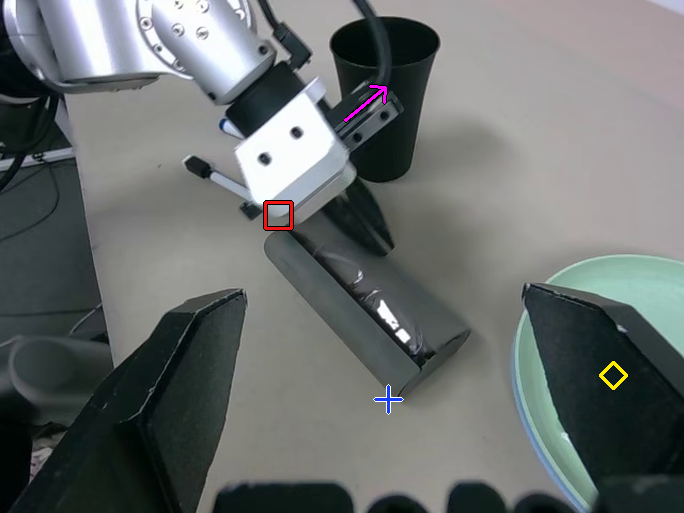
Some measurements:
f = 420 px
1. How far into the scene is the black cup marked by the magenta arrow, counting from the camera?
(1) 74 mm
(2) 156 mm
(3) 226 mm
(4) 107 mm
(3)
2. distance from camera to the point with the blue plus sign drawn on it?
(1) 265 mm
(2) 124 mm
(1)
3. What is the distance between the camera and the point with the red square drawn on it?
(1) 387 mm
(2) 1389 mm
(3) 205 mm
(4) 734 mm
(3)
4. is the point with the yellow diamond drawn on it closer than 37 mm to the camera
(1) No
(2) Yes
(1)
